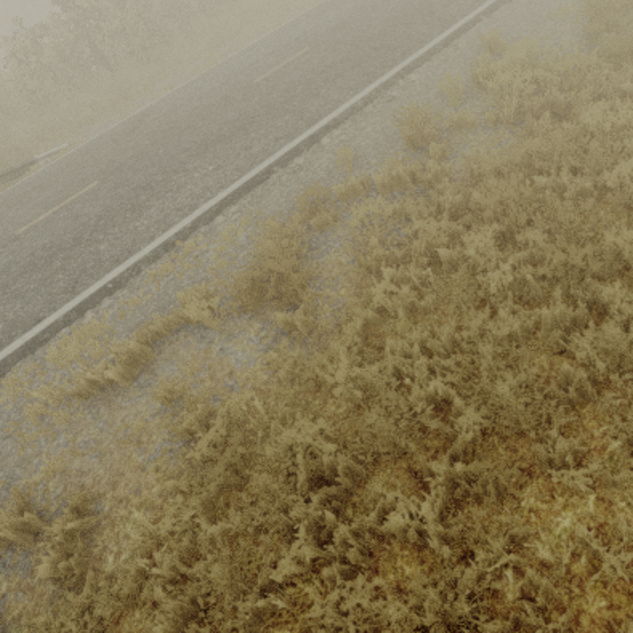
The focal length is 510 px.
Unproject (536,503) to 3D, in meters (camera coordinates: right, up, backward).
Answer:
(1.68, -1.40, -3.92)

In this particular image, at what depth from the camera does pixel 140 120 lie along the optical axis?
13.2 meters

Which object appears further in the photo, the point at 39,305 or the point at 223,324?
the point at 39,305

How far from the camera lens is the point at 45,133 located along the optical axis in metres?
16.0

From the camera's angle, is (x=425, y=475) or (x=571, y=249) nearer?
(x=425, y=475)

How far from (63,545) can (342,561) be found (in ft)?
8.71

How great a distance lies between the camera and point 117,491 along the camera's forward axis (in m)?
5.64

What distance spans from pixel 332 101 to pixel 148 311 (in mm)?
5236

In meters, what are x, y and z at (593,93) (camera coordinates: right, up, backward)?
(3.97, 3.19, -6.54)

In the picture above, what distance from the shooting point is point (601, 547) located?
336cm

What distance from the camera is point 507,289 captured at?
5.09 meters

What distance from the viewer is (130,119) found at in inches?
543

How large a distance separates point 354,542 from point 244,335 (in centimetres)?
290

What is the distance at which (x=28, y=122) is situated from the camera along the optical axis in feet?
58.4

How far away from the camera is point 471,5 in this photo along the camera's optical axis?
33.8ft

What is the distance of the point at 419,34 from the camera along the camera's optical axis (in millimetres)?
10246

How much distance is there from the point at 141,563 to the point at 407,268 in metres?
3.85

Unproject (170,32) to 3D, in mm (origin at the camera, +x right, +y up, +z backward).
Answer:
(-5596, 11007, -19409)

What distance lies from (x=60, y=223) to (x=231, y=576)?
8069 millimetres

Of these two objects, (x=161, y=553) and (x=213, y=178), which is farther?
(x=213, y=178)

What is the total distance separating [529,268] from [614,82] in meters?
3.74

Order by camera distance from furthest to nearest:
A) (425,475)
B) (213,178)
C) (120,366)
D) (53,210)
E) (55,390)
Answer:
(53,210) → (213,178) → (55,390) → (120,366) → (425,475)

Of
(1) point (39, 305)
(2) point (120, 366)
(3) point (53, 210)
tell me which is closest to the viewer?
(2) point (120, 366)
